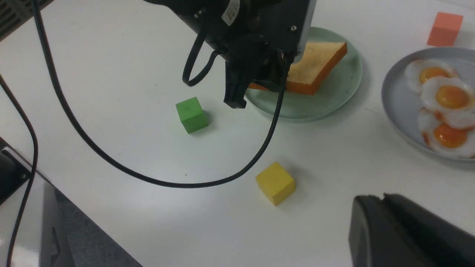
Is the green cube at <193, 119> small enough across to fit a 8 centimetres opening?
Yes
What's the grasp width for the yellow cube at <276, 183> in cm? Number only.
4
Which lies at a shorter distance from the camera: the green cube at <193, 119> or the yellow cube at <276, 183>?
yellow cube
